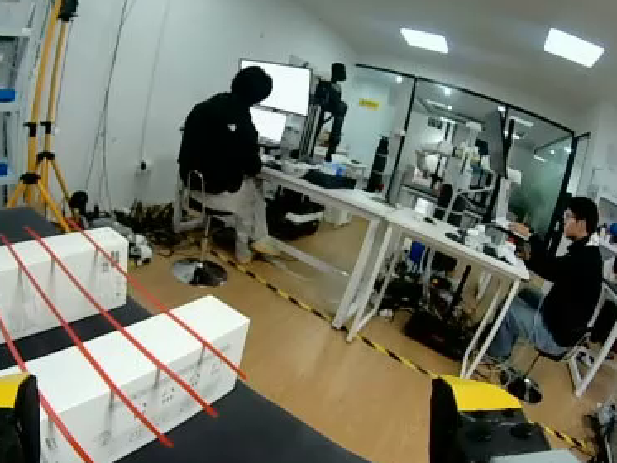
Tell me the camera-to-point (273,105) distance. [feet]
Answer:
8.0
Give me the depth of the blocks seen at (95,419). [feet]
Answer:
0.7
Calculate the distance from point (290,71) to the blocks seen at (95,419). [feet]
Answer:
7.9
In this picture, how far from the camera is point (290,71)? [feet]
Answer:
7.4
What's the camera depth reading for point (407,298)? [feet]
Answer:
8.6
